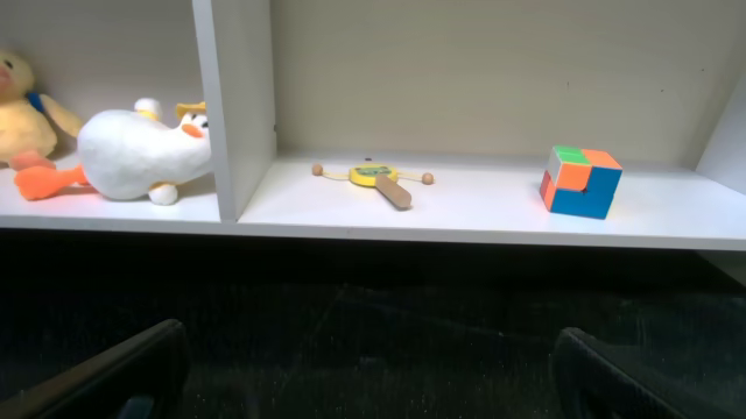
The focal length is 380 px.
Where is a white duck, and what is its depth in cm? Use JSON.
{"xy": [143, 157], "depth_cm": 30.1}
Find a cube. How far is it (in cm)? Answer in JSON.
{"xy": [584, 170], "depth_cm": 33.1}
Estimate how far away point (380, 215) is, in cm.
32.8
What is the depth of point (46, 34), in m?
0.394
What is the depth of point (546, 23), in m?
0.426
